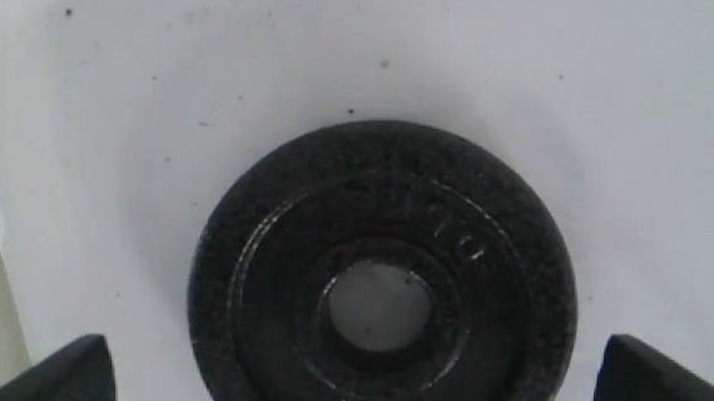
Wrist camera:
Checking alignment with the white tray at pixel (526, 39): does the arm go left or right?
right

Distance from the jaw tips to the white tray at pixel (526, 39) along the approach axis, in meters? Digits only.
0.046

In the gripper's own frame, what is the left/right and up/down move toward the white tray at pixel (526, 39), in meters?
right by 0.039; up by 0.059

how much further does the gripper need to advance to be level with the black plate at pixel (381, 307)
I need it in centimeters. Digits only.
3.4

